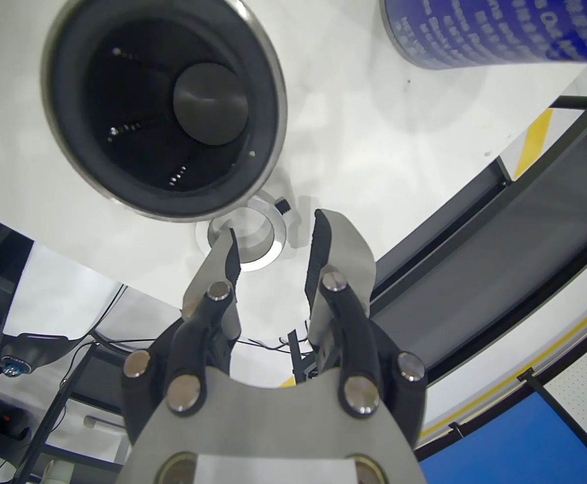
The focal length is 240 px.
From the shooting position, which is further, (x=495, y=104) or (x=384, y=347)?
(x=495, y=104)

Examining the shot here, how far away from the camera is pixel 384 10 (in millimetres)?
90

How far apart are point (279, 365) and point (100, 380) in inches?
30.91

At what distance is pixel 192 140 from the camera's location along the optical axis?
0.108m

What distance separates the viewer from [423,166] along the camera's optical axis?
13.5 centimetres

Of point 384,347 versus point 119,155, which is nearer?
point 119,155

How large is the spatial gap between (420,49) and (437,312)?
57.2cm

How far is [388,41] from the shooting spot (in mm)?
99

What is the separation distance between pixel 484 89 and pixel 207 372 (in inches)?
6.98

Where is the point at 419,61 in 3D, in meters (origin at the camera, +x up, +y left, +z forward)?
(0.080, -0.056, 0.098)

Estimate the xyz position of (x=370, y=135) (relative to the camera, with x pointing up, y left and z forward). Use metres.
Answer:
(0.055, -0.040, 0.120)

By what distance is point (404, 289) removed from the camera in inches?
18.96

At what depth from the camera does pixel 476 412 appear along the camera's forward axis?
1789 mm

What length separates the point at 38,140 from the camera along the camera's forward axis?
0.097 metres

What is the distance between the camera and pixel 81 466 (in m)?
0.591

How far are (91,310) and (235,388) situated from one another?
1.874 ft

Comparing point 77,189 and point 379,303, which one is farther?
point 379,303
